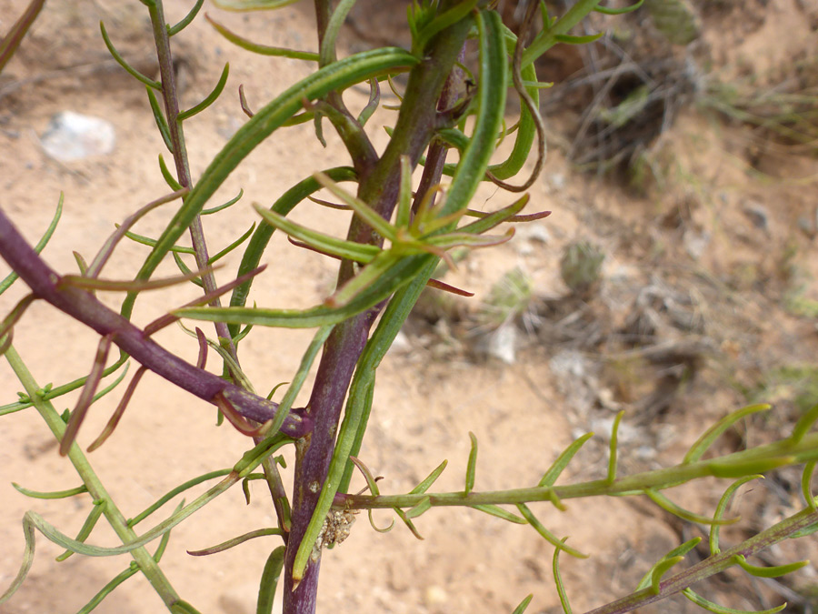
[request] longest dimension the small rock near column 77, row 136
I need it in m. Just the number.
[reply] 0.053
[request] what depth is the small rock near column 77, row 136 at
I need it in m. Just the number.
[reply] 0.486
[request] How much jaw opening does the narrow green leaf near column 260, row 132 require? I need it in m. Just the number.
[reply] 0.004
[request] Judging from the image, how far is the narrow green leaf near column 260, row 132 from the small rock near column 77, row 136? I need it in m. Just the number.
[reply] 0.433
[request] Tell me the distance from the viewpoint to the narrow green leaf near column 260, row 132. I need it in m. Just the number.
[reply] 0.119
